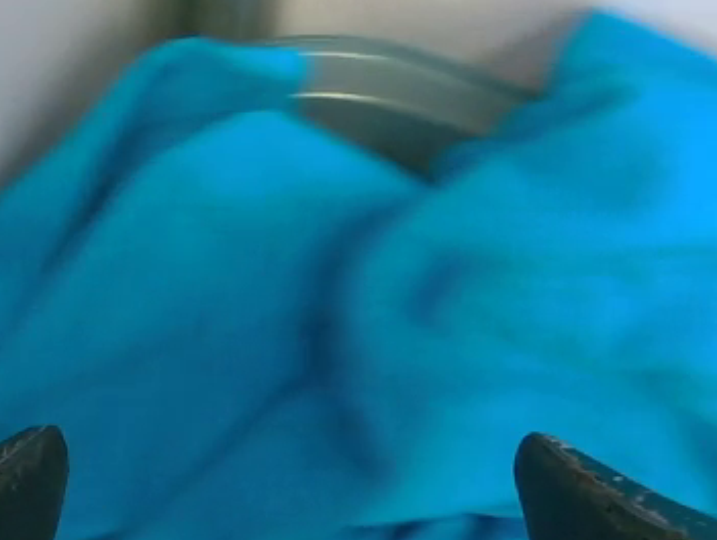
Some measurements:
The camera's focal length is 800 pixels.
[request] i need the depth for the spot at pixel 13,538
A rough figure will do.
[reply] about 116 mm
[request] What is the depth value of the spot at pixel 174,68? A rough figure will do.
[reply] about 187 mm
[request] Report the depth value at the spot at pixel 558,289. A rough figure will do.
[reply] about 178 mm
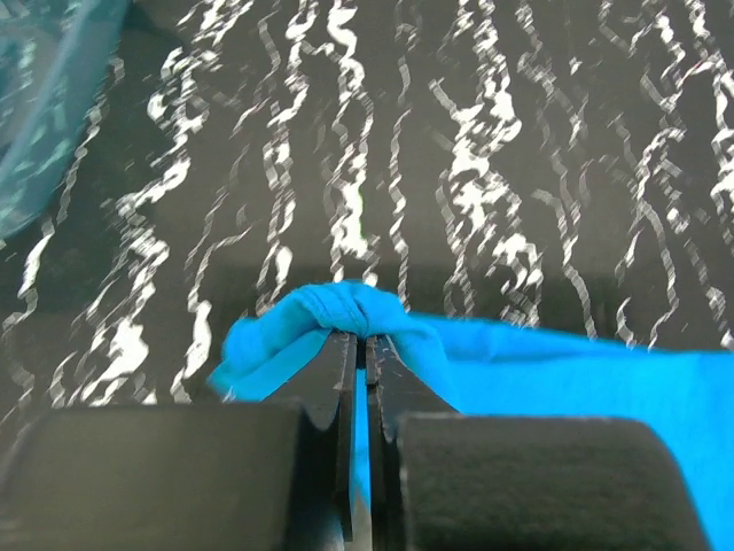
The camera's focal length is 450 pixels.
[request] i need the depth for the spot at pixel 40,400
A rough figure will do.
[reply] about 315 mm
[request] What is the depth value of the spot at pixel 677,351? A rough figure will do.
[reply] about 323 mm
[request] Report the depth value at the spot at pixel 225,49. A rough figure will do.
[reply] about 418 mm
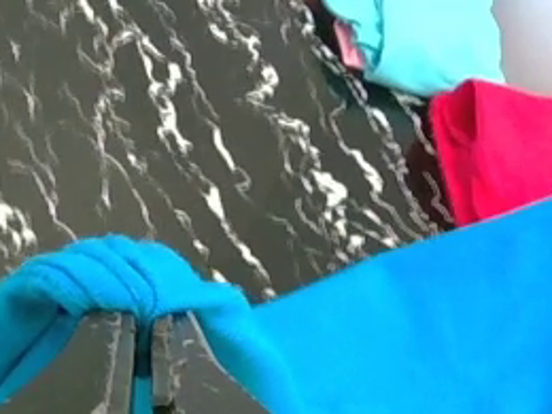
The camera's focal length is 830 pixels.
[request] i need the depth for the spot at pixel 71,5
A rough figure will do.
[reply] about 832 mm
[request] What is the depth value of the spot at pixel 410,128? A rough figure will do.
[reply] about 904 mm
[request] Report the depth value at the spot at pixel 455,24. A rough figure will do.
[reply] about 934 mm
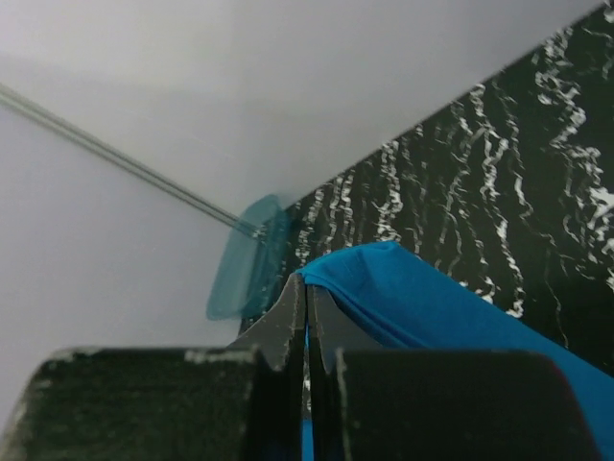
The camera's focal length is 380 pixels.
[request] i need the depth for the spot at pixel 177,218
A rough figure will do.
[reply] about 1074 mm
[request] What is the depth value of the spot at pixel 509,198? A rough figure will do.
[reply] about 560 mm
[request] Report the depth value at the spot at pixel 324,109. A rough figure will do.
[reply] about 818 mm
